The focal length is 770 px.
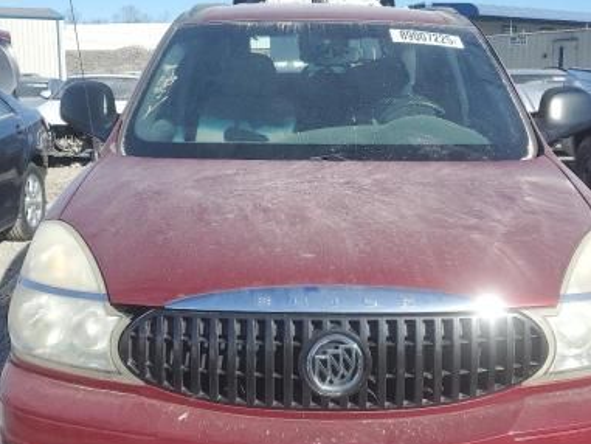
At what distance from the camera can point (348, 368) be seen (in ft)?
6.35

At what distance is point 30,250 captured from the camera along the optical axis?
2.26 m

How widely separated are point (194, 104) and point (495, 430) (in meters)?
1.86

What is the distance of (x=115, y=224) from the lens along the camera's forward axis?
7.45 ft

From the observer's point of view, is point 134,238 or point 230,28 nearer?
point 134,238

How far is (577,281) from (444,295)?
16.2 inches

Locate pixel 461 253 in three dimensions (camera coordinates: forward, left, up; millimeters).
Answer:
(2070, -451, -86)

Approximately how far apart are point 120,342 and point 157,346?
111mm

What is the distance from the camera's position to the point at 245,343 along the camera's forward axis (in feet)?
6.38

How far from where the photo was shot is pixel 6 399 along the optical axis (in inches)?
81.9

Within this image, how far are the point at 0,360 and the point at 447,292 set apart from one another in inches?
110

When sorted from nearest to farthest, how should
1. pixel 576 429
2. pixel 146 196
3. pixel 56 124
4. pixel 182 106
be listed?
pixel 576 429, pixel 146 196, pixel 182 106, pixel 56 124

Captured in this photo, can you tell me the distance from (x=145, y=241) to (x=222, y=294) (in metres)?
0.34

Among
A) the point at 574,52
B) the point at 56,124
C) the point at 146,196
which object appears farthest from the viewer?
the point at 574,52

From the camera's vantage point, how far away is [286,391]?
6.42ft

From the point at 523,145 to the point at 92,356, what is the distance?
5.83 feet

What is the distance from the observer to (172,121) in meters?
3.10

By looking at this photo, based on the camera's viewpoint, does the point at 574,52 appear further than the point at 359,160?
Yes

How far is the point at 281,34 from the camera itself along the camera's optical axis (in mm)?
3407

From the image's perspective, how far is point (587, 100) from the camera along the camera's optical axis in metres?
3.51

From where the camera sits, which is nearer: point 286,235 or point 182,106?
point 286,235

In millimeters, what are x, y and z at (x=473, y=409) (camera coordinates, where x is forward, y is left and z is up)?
(1959, -459, -481)

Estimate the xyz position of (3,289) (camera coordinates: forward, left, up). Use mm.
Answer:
(5199, 1949, -451)
